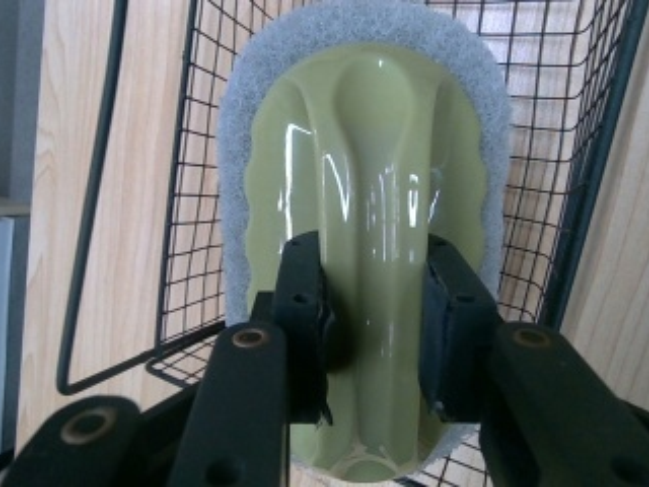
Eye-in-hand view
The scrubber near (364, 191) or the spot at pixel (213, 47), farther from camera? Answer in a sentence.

Comparing how far the scrubber near (364, 191) and the spot at pixel (213, 47) are from the camera, the farther is the spot at pixel (213, 47).

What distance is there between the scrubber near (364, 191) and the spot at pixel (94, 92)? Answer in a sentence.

The direct distance between the scrubber near (364, 191) and the spot at pixel (94, 92) works out to 28.9 cm.

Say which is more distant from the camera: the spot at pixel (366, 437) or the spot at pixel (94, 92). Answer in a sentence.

Comparing the spot at pixel (94, 92) and the spot at pixel (366, 437), the more distant object is the spot at pixel (94, 92).

